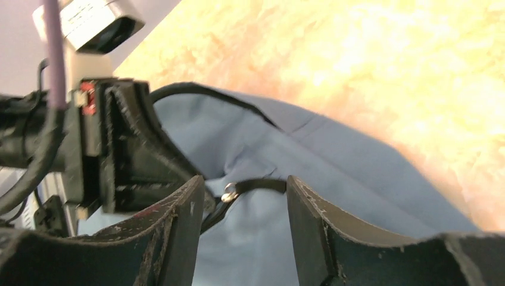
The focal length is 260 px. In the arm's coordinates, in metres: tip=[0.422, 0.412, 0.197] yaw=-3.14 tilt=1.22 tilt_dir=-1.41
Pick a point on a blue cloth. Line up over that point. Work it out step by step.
Blue cloth: at (358, 173)
Going straight down, the gripper lands at: (276, 193)
Error right in the picture ≈ 0.060 m
Error up in the picture ≈ 0.019 m
Picture right, in the arm's axes = (cos(yaw), sin(yaw)) = (cos(-3.14), sin(-3.14)) = (-1.000, -0.002)
Picture up, in the arm's axes = (-sin(yaw), cos(yaw)) = (0.002, -1.000)
Move = error right * picture right + error up * picture up = 0.060 * (-1.000, -0.002) + 0.019 * (0.002, -1.000) = (-0.060, -0.019) m
Goal = tip + move = (0.422, 0.412) + (-0.060, -0.019) = (0.362, 0.393) m
Distance to move = sqrt((-0.060)^2 + (-0.019)^2) = 0.063 m
Lined up before the move (within 0.02 m)? 0.063 >= 0.02, so no
